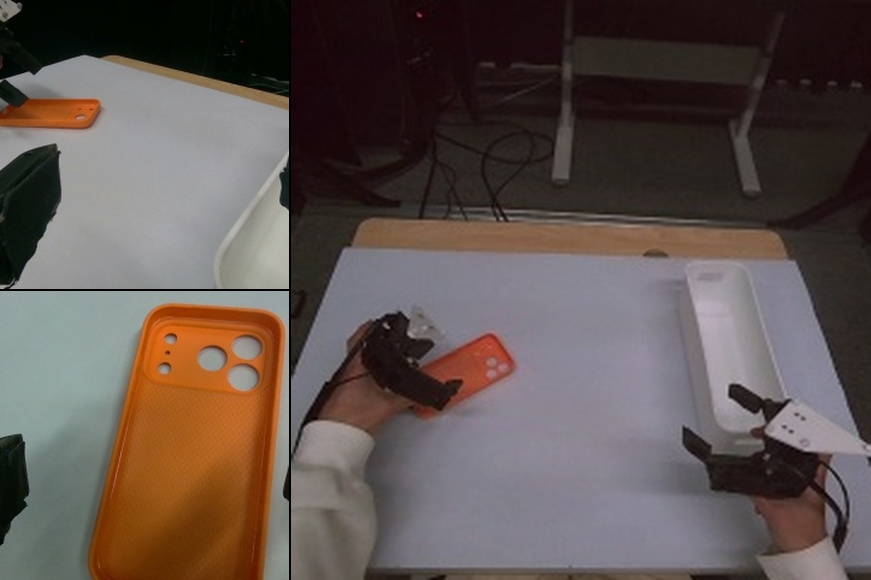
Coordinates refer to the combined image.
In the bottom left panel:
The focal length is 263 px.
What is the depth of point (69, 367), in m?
0.16
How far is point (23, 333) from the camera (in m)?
0.18
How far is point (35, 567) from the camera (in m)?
0.13
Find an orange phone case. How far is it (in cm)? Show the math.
Pixel: (195, 448)
Opposite edges: (116, 438), (274, 453)
Span in the image = √((274 - 116)² + (453 - 438)²) = 159 px
Actual span ≈ 7.6 cm
Depth = focal length × actual span / span in the image = 263 × 7.6 / 159 = 12.6 cm
